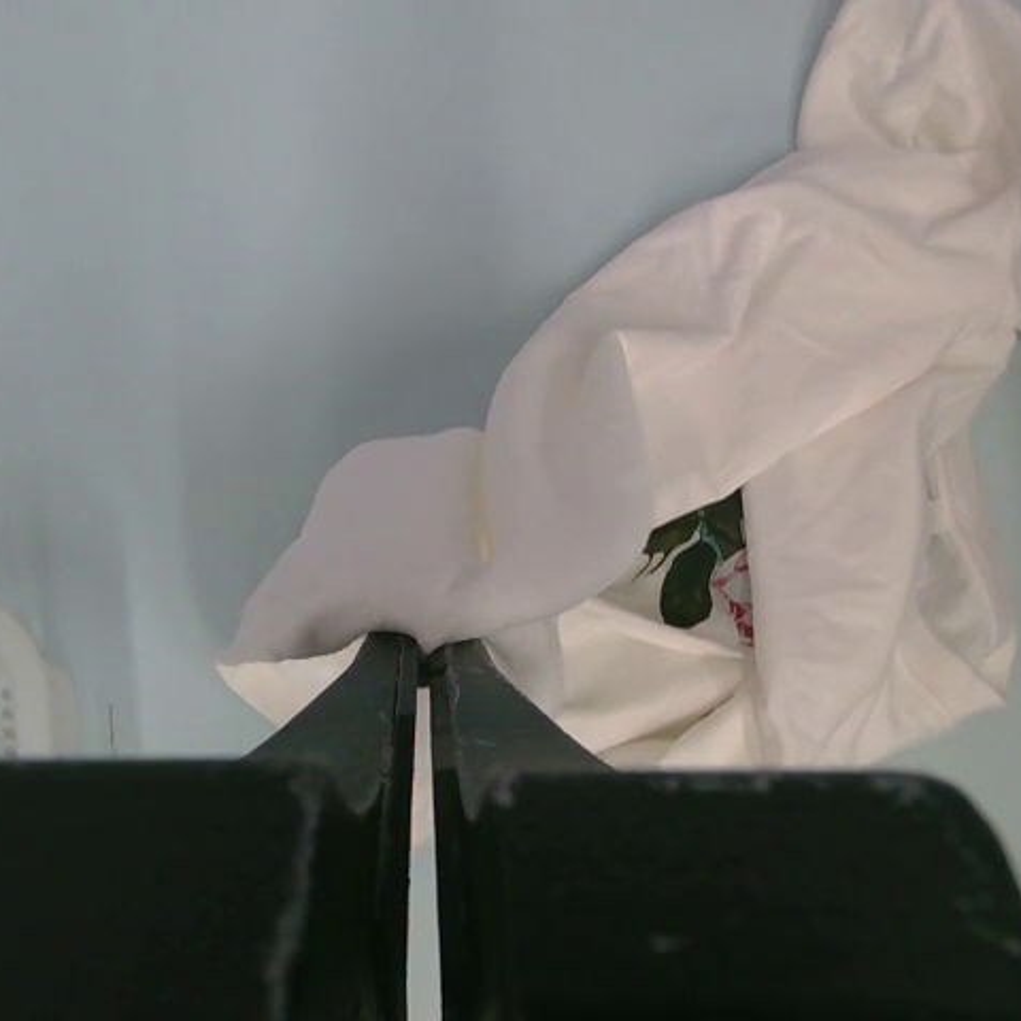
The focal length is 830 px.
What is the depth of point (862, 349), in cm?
35.6
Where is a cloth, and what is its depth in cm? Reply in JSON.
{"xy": [822, 626], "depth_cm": 34.0}
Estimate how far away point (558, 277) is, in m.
0.41
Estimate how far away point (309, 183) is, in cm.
41.3
